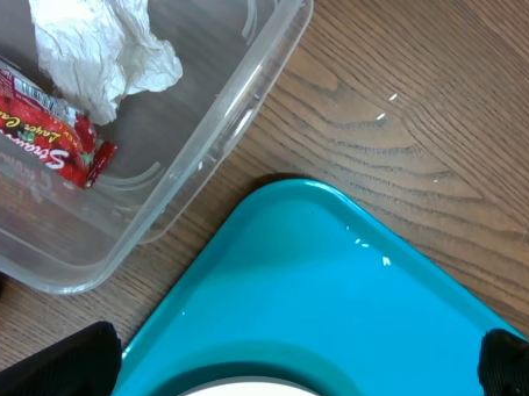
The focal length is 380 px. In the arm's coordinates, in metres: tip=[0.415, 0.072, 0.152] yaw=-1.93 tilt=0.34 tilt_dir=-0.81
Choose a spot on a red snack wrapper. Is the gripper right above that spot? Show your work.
Red snack wrapper: pixel (35, 117)
Where the gripper would land: (263, 227)
Offset right in the image ≈ -0.117 m
Offset up in the image ≈ 0.065 m
Image right, in the arm's axes = (cos(yaw), sin(yaw)) = (cos(-1.93), sin(-1.93)) = (-0.352, -0.936)
Image up, in the arm's axes = (-sin(yaw), cos(yaw)) = (0.936, -0.352)
Move = offset right × image right + offset up × image up = -0.117 × (-0.352, -0.936) + 0.065 × (0.936, -0.352) = (0.102, 0.087) m
Goal = tip + move = (0.415, 0.072) + (0.102, 0.087) = (0.517, 0.159) m
Length of the move = √(0.102² + 0.087²) = 0.134 m
Lined up (within 0.02 m)? 0.134 ≥ 0.02, so no
